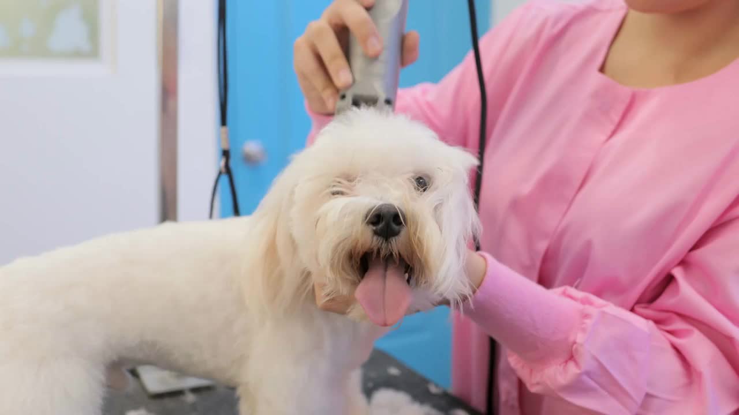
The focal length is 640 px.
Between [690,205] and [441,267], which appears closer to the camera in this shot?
[441,267]

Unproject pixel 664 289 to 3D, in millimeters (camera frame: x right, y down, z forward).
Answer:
(380, 105, 828)

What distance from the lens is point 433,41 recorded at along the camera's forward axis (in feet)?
7.57

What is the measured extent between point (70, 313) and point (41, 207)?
45.1 inches

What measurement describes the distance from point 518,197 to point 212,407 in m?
0.55

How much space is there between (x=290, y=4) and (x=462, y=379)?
1.37 m

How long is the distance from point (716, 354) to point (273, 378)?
0.52m

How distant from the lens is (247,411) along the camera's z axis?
810 millimetres

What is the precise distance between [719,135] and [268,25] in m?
1.53

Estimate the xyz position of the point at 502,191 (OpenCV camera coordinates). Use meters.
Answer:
(0.19, -0.02, 0.94)

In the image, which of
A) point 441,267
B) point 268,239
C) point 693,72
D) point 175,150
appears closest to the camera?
point 441,267

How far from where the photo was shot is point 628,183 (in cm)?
81

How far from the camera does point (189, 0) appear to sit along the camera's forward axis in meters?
1.87

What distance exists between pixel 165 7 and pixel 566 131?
0.62 meters

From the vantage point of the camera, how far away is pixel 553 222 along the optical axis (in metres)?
0.88

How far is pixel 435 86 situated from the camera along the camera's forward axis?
111 cm

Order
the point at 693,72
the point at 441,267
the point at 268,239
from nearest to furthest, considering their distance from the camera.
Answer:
the point at 441,267 → the point at 268,239 → the point at 693,72

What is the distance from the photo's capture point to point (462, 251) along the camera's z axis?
66 centimetres

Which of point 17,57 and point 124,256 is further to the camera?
point 17,57

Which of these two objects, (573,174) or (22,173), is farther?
(22,173)

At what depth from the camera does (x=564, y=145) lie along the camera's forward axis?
2.95ft

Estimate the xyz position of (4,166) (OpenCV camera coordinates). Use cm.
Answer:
(-96, -11, 168)

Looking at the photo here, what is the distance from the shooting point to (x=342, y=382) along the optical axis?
821 millimetres
